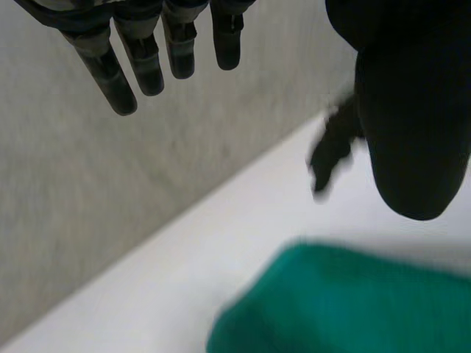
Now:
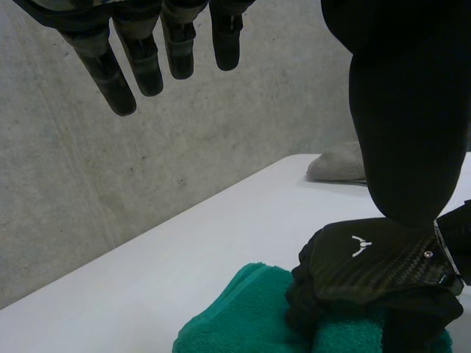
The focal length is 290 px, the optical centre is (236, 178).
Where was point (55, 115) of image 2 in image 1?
[93, 102]
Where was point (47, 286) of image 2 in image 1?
[118, 263]
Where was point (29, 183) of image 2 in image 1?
[83, 171]
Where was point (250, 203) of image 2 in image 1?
[297, 159]
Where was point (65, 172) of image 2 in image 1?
[113, 156]
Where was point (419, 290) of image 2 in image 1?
moved
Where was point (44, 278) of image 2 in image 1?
[114, 256]
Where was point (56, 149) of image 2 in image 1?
[100, 136]
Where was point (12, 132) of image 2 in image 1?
[59, 125]
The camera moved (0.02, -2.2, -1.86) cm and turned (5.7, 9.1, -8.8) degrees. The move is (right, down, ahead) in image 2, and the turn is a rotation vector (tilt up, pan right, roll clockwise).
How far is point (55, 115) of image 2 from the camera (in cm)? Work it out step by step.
Match in image 1: (93, 102)
Lens distortion: small
Without the rotation = (93, 102) rotated by (-5.7, -9.1, 8.8) degrees = (48, 101)
Parallax in y = 101 − 115 = -14 px
Pixels from centre = 101 − 178 = -77 px
Depth = (focal length × move down − pixels from centre × move ahead) / parallax = (290 × (-2.2) − (-77) × (-1.86)) / (-14) = (-638 − 143.22) / (-14) = -781.22 / (-14) = 55.8 cm
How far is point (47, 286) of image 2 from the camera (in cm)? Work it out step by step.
Match in image 1: (118, 263)
Lens distortion: small
Without the rotation = (118, 263) rotated by (-5.7, -9.1, 8.8) degrees = (39, 279)
Parallax in x = 39 − 47 = -8 px, too small to triangulate
Estimated depth ≈ 56.2 cm
